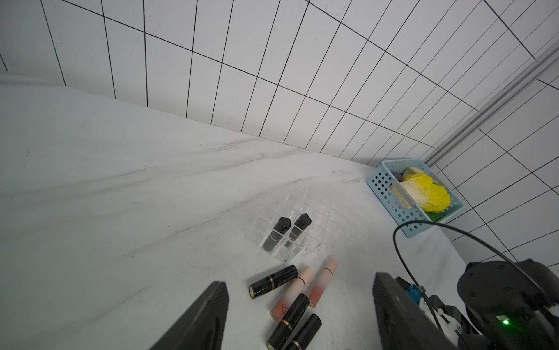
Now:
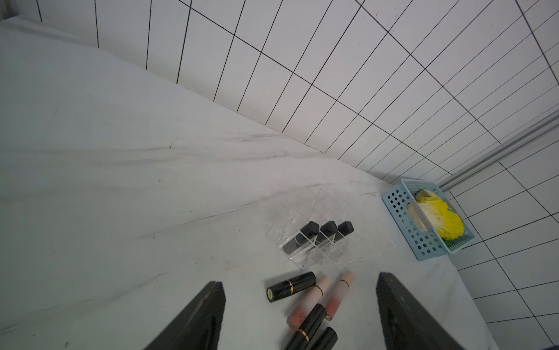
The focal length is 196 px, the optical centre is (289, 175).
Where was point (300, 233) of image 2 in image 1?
[274, 230]
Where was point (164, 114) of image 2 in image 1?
[136, 138]
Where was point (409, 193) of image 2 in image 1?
[390, 174]
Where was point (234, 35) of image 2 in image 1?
[192, 51]
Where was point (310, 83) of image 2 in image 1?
[276, 84]
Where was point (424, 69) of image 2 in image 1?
[384, 52]
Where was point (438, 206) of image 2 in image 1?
[423, 182]
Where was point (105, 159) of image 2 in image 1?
[80, 192]
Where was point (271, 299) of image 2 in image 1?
[252, 296]
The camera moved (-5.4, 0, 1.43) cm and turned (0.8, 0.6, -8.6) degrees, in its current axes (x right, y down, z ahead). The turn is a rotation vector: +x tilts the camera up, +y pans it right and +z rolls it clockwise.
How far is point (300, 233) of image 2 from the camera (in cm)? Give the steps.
Same point in image 1: (274, 230)
Lens distortion: small
With the camera's turn undone = (274, 230) rotated by (-0.8, -0.6, 8.6) degrees = (264, 230)
Disparity in x = 264 - 300 = -36 px
Pixels from centre = 264 - 289 = -25 px
Depth = (focal length * move right - pixels from centre * move ahead) / disparity = (196 * (-5.4) - (-25) * 1.43) / (-36) = (-1058.4 - (-35.75)) / (-36) = -1022.65 / (-36) = 28.4 cm
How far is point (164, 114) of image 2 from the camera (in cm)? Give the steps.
Same point in image 1: (136, 138)
Lens distortion: small
With the camera's turn undone = (136, 138) rotated by (-0.8, -0.6, 8.6) degrees = (140, 118)
Disparity in x = 140 - 164 = -24 px
Pixels from centre = 140 - 289 = -149 px
Depth = (focal length * move right - pixels from centre * move ahead) / disparity = (196 * (-5.4) - (-149) * 1.43) / (-24) = (-1058.4 - (-213.07)) / (-24) = -845.33 / (-24) = 35.2 cm
